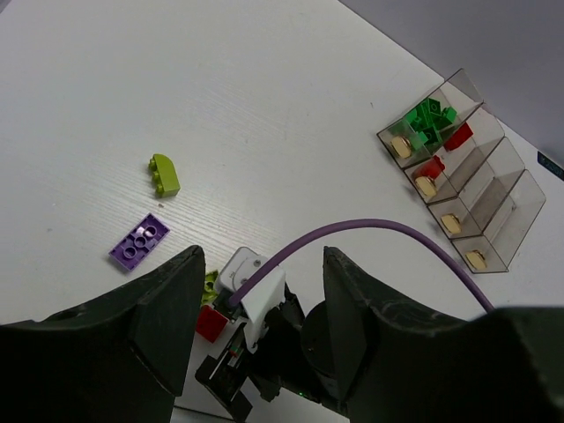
1. To set a sponge in the opposite half of the image from the purple lego seen at x=147, y=233, should the robot put it in the left or right half?
right
2. Swinging the camera to the left, is the purple lego seen at x=147, y=233 lost from view earlier or later than the middle of the current shot?
later
3. If the arm jogs its gripper a bit to the left in the camera image, does that move it away from or toward the curved yellow-green lego seen at x=165, y=178?
toward
